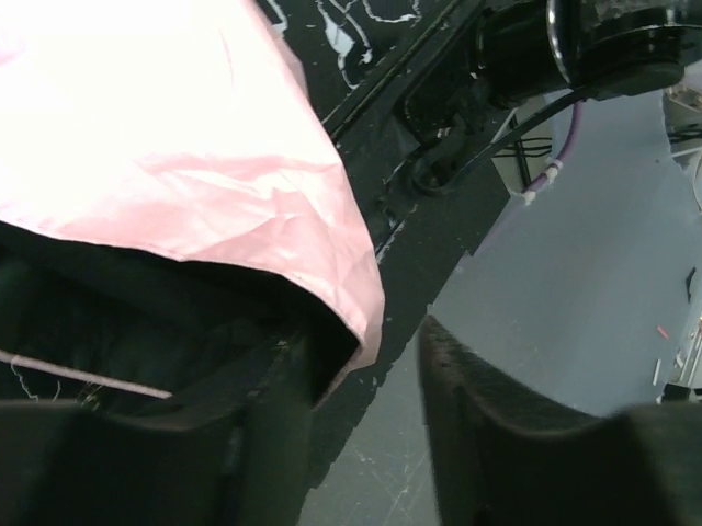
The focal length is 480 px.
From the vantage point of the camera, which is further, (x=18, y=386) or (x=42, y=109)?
(x=18, y=386)

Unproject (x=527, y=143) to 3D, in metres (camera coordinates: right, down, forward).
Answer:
(0.138, -0.094, 0.364)

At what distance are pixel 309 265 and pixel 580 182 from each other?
376 mm

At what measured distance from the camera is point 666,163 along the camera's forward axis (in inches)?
20.94

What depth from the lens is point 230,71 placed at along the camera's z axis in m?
0.14

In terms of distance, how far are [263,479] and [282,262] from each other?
5.2 cm

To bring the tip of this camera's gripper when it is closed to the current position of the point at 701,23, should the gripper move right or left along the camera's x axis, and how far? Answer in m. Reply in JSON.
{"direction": "right", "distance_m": 0.161}

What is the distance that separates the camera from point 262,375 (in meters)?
0.09

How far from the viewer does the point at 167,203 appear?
0.392 ft

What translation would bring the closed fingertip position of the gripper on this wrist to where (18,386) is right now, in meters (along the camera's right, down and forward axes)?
(-0.127, 0.026, 0.029)

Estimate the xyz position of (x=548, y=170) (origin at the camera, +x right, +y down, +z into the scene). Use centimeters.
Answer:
(16.1, -7.5, 37.8)

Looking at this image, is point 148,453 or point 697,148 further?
point 697,148

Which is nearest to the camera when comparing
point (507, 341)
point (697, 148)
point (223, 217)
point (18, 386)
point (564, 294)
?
point (223, 217)

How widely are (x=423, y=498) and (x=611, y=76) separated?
0.28 m

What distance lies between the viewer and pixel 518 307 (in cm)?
36.4

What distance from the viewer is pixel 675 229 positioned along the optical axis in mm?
553

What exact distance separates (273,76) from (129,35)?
4.1 cm

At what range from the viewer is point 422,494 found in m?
0.30

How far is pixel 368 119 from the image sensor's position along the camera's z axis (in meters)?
0.27

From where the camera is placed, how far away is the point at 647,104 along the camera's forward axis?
19.61 inches

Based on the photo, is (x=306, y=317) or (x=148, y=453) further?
(x=306, y=317)

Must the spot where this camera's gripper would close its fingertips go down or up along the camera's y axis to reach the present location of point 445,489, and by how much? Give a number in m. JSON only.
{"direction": "down", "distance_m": 0.024}

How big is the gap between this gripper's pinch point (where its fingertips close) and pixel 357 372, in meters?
0.13

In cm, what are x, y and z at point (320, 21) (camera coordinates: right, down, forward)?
(-1.6, -12.8, 25.2)

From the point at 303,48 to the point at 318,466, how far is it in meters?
0.22

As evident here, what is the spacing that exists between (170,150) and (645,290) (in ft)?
1.76

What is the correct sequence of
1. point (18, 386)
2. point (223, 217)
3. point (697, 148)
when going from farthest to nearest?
point (697, 148) > point (18, 386) > point (223, 217)
